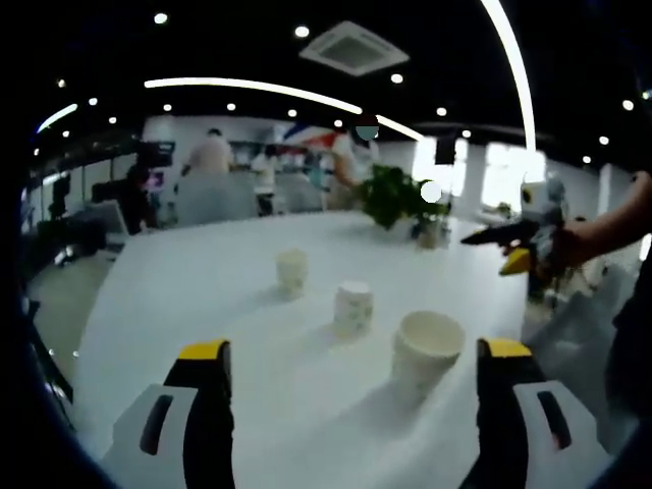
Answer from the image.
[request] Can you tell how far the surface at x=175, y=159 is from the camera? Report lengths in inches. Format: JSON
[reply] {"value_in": 128.9}
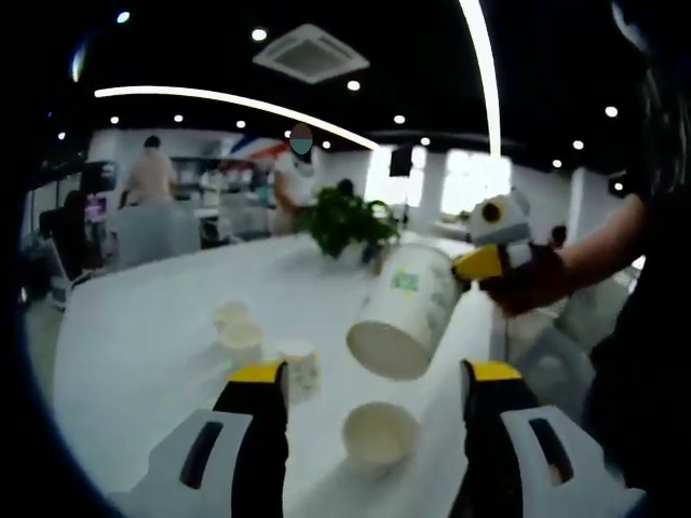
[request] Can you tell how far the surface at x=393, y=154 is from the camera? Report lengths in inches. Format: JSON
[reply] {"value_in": 90.8}
